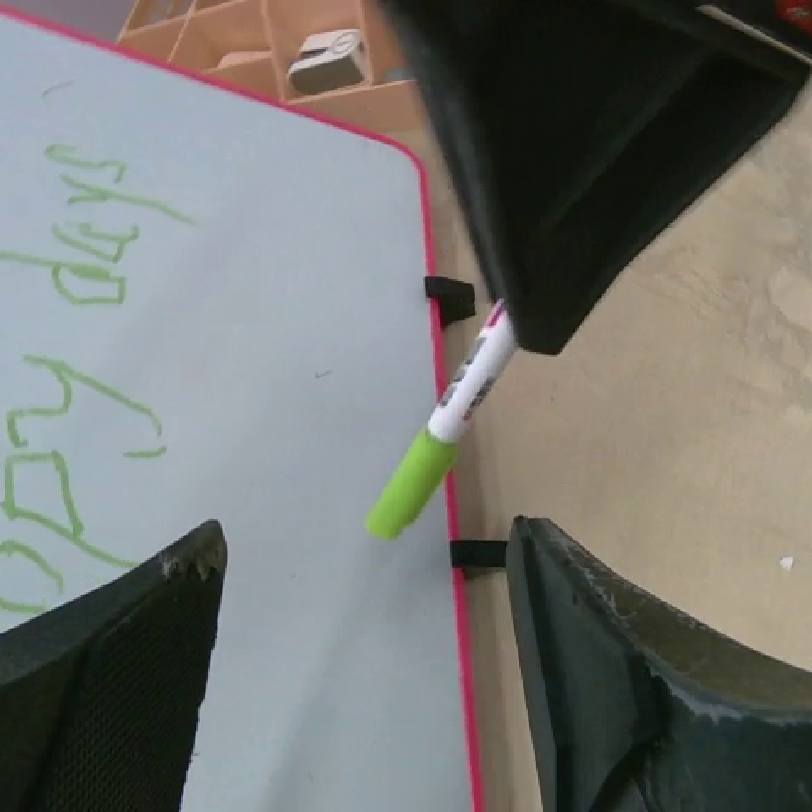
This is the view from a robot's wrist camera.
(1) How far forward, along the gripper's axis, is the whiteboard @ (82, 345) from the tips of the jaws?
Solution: 15.3 cm
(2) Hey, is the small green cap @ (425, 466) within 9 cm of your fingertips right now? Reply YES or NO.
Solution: YES
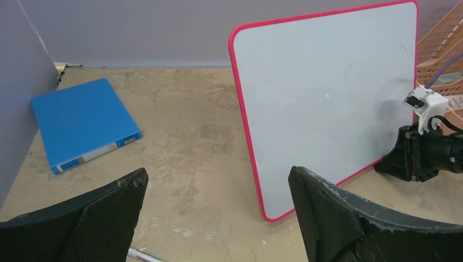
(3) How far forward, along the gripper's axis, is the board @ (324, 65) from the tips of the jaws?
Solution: 24.3 cm
